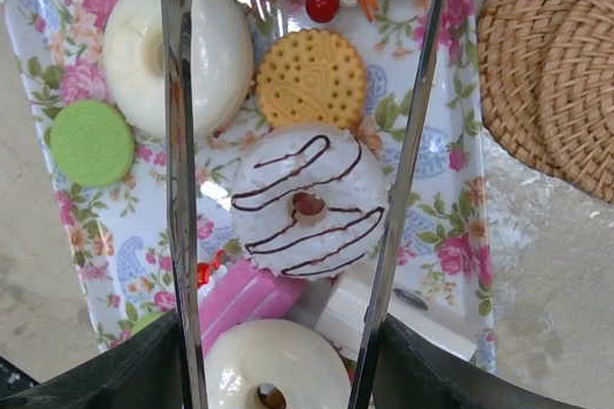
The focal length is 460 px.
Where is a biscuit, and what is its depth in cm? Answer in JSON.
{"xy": [311, 78], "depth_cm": 19.6}
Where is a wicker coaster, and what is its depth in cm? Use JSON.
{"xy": [570, 80], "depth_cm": 17.3}
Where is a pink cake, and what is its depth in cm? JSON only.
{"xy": [245, 303], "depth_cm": 21.6}
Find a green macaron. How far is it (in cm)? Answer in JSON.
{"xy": [91, 142], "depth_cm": 23.3}
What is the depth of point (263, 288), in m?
0.211
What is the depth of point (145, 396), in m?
0.095
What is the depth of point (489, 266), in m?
0.196
